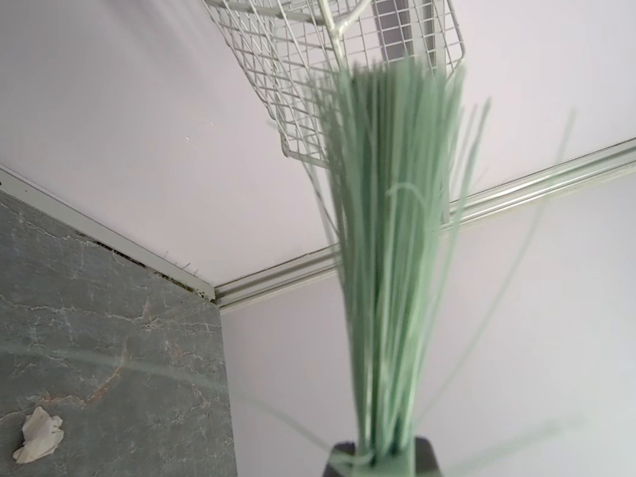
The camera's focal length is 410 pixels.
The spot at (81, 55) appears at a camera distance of 34.3 centimeters.
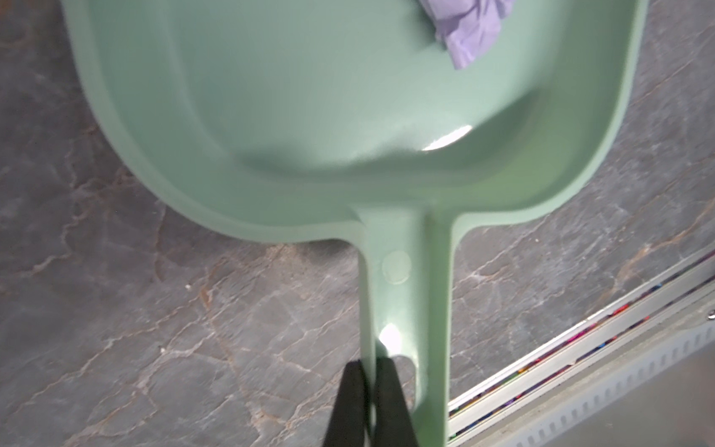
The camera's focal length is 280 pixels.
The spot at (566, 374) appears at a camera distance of 22.5 centimeters.
